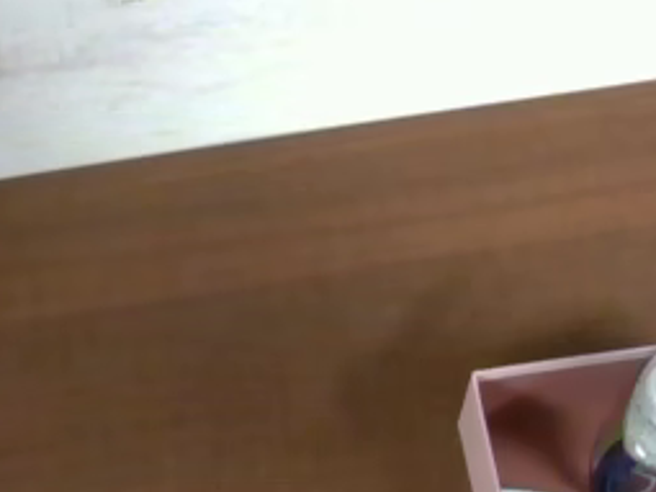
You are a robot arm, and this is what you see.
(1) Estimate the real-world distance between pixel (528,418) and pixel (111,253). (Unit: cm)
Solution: 36.6
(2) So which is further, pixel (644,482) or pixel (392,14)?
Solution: pixel (392,14)
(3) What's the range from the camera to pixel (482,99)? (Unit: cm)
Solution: 76.7
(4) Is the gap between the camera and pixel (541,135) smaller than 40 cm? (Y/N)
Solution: N
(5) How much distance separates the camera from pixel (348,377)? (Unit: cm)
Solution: 63.3
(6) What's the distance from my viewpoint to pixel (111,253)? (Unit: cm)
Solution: 70.8
